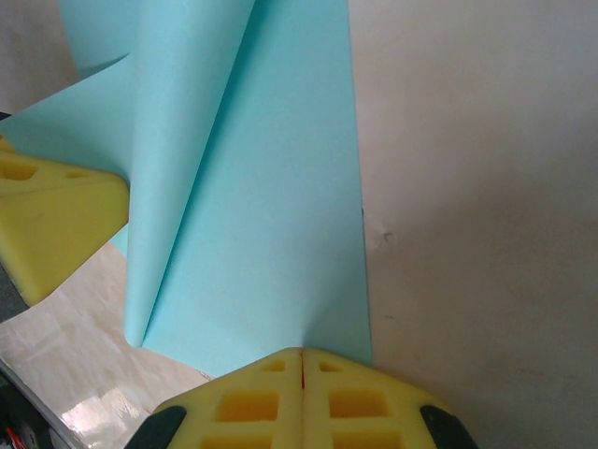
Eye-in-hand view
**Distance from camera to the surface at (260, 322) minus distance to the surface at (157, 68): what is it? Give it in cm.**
2.8

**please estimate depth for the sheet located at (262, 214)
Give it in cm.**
8.7

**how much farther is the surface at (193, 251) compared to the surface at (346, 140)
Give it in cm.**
3.8

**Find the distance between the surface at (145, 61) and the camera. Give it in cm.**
7.2

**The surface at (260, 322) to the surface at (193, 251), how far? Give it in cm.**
2.9

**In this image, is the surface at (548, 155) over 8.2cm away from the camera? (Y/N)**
N

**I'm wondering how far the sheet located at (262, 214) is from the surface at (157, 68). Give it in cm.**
3.7

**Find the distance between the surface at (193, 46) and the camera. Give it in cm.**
6.7

